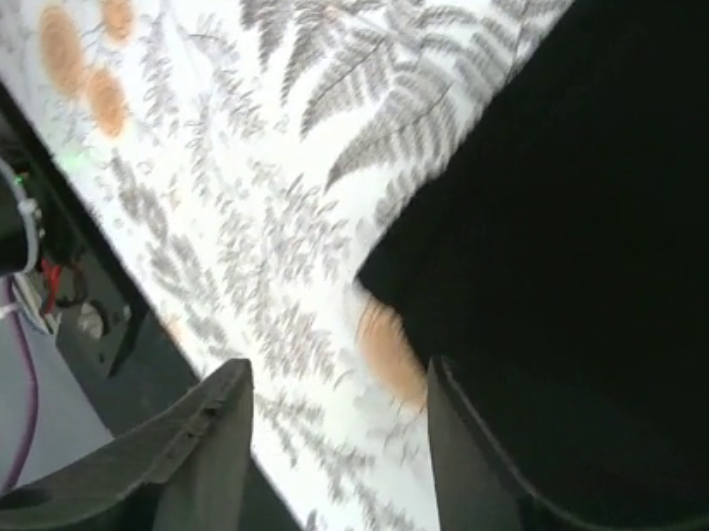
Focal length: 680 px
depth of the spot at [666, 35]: 128 mm
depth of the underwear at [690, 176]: 131 mm
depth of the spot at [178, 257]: 285 mm
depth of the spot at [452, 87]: 173 mm
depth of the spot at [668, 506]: 70 mm
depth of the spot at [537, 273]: 162 mm
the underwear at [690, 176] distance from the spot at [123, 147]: 231 mm
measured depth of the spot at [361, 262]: 212 mm
